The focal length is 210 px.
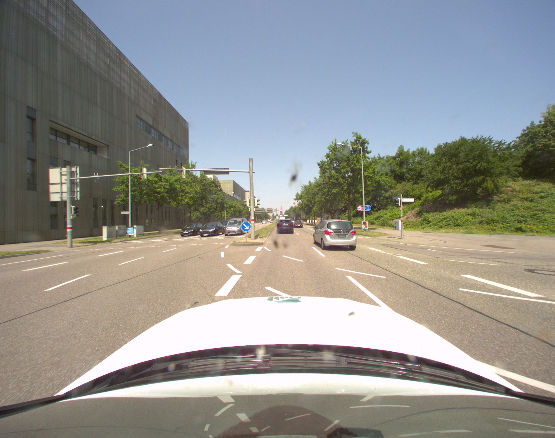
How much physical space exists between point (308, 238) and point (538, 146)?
103 ft

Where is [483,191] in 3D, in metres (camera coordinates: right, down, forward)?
(24.66, -3.10, 25.31)

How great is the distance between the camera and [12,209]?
59.5 ft

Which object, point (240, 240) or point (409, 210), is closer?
point (240, 240)

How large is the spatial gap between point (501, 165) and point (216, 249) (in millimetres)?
27989

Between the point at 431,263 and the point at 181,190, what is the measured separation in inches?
1200

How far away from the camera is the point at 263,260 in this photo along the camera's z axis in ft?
25.3

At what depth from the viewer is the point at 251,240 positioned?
601 inches

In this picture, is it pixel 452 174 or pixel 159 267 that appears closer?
pixel 159 267

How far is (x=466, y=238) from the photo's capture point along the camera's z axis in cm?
1453

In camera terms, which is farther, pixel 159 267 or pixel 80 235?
pixel 80 235

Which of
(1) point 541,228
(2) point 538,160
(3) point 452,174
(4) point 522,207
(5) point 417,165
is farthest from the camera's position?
(5) point 417,165

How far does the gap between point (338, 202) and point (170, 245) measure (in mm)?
24180

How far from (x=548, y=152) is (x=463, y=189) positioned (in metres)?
12.4

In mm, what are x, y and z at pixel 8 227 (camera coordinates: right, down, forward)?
(-23427, 853, 17831)

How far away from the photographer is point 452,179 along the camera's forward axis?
77.7 ft

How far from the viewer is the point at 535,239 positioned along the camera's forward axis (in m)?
13.3

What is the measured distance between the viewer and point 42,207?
806 inches

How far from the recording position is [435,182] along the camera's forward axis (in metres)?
25.3

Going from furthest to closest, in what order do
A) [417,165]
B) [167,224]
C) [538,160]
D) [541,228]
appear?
[167,224] > [417,165] > [538,160] > [541,228]

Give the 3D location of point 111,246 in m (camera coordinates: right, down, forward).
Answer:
(-12.37, 2.09, 15.07)

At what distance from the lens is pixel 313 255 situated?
8734mm

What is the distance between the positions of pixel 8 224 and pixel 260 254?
952 inches
